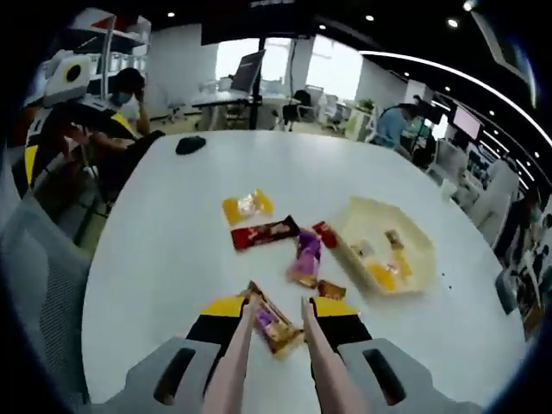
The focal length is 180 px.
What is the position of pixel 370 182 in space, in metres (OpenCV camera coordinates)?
(0.257, -0.086, 0.464)

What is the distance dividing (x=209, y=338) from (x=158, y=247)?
206mm

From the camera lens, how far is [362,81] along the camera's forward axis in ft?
12.790

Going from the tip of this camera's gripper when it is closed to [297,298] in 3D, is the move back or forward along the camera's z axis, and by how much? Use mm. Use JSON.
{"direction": "forward", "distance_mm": 70}

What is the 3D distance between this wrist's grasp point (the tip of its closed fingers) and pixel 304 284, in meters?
0.094

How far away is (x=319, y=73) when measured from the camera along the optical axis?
12.291ft

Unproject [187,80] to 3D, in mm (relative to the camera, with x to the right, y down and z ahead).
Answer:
(-2071, -3006, 2941)

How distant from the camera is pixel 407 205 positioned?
1.352 ft

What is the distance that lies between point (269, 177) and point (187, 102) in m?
4.381

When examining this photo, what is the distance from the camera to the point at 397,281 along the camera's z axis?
0.202m

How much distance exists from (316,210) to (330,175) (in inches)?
6.33

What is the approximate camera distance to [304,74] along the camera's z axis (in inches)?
146.26

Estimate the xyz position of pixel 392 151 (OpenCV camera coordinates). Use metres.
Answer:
(0.647, -0.354, 0.859)

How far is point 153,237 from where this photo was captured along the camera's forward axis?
8.75 inches

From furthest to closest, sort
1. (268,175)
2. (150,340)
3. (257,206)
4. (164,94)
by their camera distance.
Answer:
(164,94) → (268,175) → (257,206) → (150,340)

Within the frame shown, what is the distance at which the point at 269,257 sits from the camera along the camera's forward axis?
23.7cm

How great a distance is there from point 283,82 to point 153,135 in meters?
4.364

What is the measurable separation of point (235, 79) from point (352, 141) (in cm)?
70.7

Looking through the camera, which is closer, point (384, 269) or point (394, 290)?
point (394, 290)

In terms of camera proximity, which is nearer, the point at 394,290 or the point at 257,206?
the point at 394,290

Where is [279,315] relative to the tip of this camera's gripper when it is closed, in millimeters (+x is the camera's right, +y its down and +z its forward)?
(-11, 50, 39)

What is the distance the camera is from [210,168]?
385mm

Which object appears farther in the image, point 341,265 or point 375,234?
point 375,234

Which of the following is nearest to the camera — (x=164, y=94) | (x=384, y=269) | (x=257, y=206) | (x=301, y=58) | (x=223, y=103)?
(x=384, y=269)

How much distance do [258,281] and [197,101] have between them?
0.762 meters

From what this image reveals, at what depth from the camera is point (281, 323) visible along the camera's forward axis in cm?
15.7

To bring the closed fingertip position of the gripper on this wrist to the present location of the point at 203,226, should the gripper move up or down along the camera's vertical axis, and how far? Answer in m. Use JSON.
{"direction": "up", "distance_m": 0.035}
